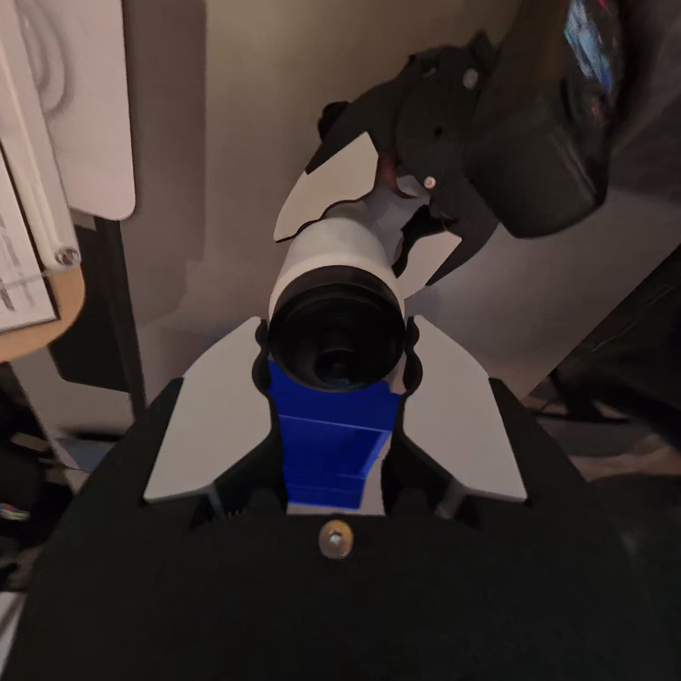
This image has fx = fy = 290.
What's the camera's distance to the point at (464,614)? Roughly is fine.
Depth: 0.04 metres.
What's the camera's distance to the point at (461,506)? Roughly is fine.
Depth: 0.06 metres.
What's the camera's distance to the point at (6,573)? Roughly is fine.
Depth: 1.25 metres.
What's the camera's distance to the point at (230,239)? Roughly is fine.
Depth: 0.31 metres.
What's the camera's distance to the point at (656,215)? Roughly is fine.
Depth: 0.29 metres.
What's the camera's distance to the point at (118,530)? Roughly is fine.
Depth: 0.05 metres.
